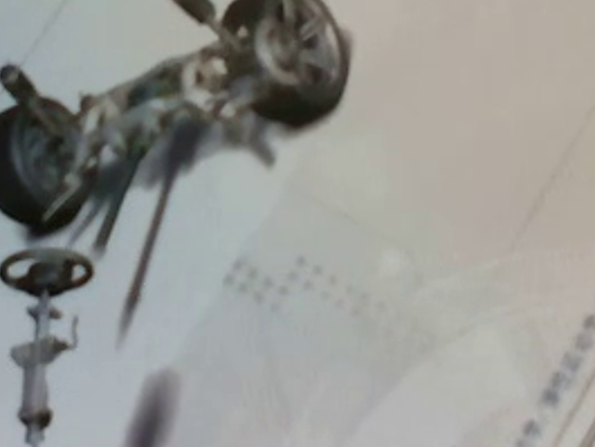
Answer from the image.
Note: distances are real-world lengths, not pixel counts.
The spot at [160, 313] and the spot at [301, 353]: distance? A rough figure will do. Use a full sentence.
The distance from the spot at [160, 313] to the spot at [301, 353] is 2 centimetres.

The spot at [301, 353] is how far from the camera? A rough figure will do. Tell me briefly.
The spot at [301, 353] is at a depth of 21 centimetres.

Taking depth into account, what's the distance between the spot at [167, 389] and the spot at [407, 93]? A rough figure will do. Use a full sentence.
The distance from the spot at [167, 389] to the spot at [407, 93] is 6 centimetres.

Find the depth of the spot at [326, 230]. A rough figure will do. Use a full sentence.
The camera sees the spot at [326, 230] at a depth of 22 centimetres.

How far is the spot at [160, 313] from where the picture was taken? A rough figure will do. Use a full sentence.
The range from the camera to the spot at [160, 313] is 21 centimetres.

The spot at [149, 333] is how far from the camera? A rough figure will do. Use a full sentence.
In this image, the depth of the spot at [149, 333] is roughly 21 centimetres.

